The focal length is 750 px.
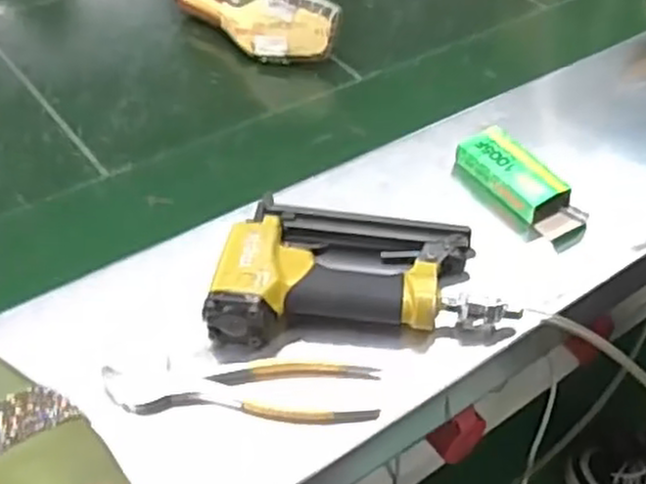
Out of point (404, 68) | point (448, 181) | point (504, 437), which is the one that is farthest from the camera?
point (504, 437)

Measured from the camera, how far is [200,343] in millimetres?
574

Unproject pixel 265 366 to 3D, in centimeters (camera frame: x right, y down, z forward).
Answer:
(-4.1, 9.2, 55.7)

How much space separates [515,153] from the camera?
2.268 ft

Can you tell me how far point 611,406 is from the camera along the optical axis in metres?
1.194

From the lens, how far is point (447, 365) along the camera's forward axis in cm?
55.6

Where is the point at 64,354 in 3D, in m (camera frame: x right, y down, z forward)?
(-0.182, 0.081, 0.557)

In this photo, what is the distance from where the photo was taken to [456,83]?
2.891 feet

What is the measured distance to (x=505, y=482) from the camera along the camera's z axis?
1005 mm

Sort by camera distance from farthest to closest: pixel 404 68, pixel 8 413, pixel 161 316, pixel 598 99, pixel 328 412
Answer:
pixel 404 68, pixel 598 99, pixel 161 316, pixel 328 412, pixel 8 413

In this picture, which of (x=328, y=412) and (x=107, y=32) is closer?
(x=328, y=412)

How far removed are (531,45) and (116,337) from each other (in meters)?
0.673

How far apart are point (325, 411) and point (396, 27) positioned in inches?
23.53

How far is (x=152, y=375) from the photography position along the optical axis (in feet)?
1.814

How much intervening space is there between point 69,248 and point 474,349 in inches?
15.32

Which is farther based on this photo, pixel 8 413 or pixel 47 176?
pixel 47 176

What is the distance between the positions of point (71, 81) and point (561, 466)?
3.115 ft

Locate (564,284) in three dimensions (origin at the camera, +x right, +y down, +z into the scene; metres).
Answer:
(0.209, 0.036, 0.630)

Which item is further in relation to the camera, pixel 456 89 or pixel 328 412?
pixel 456 89

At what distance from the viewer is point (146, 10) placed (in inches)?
40.38

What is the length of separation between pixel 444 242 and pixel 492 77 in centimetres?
35.5

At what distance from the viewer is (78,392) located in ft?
1.775

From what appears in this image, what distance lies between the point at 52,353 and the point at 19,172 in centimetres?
27.6
